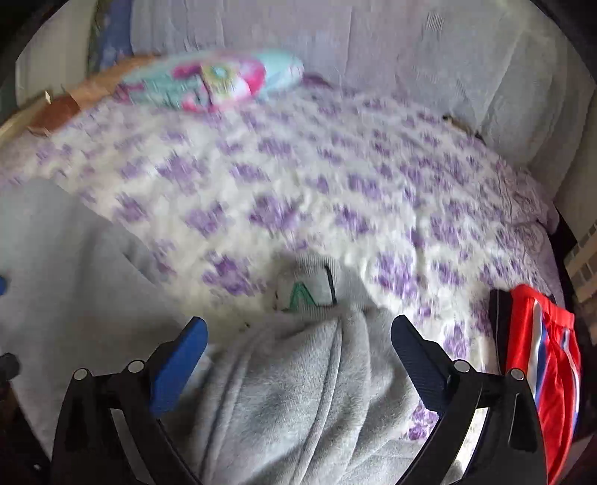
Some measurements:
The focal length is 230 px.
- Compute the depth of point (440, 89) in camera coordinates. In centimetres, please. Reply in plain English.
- The distance between the lens and point (440, 89) is 43.5 cm.
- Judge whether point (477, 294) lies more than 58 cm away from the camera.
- no
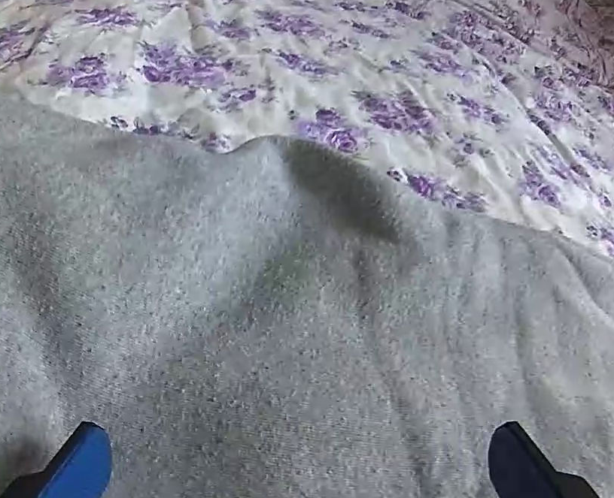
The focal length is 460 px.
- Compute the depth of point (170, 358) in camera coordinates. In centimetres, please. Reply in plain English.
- The distance between the lens and point (170, 358) is 13.4 cm.
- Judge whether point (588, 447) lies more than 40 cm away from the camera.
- no
